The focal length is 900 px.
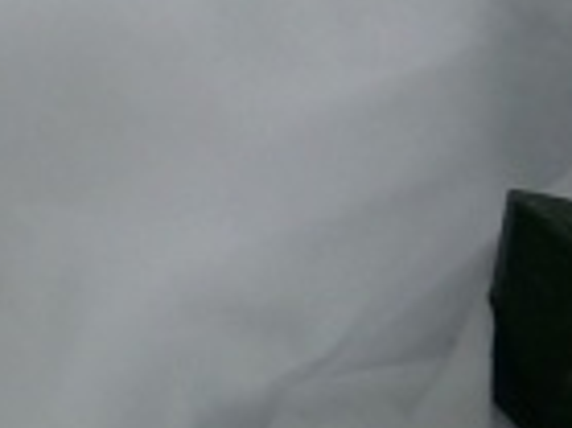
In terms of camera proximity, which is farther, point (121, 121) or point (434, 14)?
point (434, 14)

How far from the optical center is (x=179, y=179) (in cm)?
11.0

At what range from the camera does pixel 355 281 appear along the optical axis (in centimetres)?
11.0

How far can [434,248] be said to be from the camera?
11.6 cm

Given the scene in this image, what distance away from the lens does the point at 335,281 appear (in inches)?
4.31

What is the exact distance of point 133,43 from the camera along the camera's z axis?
0.117 metres

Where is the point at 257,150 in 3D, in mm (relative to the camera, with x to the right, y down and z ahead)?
(-4, -8, 116)

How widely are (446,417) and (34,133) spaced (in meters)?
0.056

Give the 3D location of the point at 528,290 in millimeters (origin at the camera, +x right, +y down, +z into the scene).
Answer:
(23, 8, 99)

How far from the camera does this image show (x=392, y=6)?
0.137 metres

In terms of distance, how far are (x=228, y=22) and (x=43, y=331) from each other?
0.052 metres

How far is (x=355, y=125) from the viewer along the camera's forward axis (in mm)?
124

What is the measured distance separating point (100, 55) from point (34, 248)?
1.16 inches

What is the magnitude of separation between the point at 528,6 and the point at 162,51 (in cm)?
6.0

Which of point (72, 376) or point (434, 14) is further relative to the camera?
point (434, 14)

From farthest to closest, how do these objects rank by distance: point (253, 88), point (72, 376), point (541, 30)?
point (541, 30), point (253, 88), point (72, 376)

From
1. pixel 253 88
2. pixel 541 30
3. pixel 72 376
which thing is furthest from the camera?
pixel 541 30

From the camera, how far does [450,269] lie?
115 mm

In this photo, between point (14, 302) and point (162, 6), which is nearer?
point (14, 302)

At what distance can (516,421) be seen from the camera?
10.2 centimetres

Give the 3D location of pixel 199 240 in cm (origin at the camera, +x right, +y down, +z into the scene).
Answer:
(-1.0, 0.3, 10.6)
